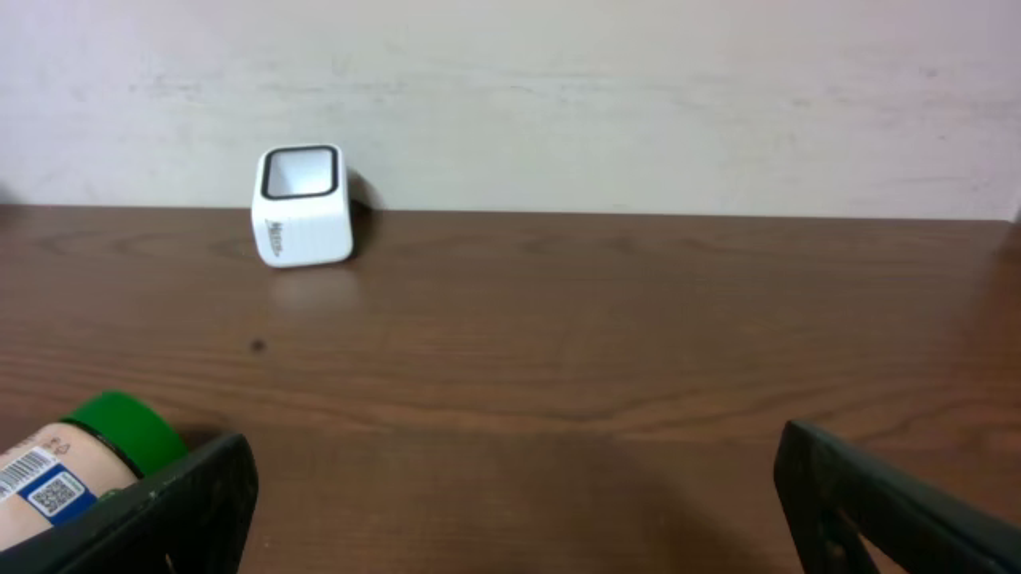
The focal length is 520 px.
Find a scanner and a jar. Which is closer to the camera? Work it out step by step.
Scanner: pixel (302, 203), depth ≈ 47.0 cm
Jar: pixel (78, 455), depth ≈ 22.3 cm
Comparison: 22.3 < 47.0
Closer: jar
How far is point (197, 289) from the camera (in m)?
0.464
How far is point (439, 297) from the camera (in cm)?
44.9
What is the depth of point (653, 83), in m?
0.515
